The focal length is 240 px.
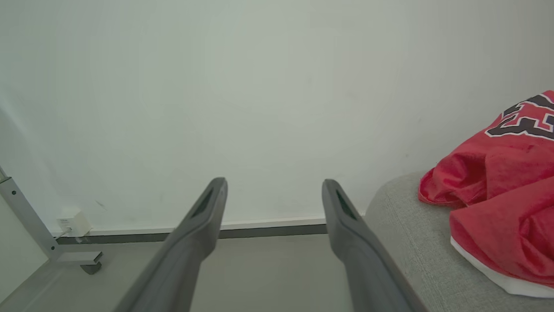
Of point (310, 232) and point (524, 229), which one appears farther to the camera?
point (310, 232)

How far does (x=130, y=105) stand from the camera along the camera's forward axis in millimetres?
623

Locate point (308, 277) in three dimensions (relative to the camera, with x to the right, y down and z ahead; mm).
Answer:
(77, 308, 602)

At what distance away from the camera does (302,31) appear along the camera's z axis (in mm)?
514

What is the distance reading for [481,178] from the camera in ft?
0.863

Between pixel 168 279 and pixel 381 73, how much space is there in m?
0.585

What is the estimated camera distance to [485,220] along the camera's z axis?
0.699 ft

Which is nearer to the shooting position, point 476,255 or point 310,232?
point 476,255

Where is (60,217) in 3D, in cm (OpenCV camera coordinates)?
(-73.9, 21.1, 78.2)

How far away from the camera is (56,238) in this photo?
2.641 feet

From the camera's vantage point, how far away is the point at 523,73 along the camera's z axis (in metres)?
0.501

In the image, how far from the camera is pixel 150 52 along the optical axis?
0.560 meters

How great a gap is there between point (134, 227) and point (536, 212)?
96.0 centimetres

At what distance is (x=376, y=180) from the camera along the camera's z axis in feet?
2.143

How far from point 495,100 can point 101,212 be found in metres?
1.183

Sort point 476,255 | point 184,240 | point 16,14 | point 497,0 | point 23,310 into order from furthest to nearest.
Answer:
1. point 23,310
2. point 16,14
3. point 497,0
4. point 476,255
5. point 184,240

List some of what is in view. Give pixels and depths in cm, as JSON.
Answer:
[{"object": "seat", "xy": [417, 250], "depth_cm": 28.0}]

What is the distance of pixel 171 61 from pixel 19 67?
0.450m
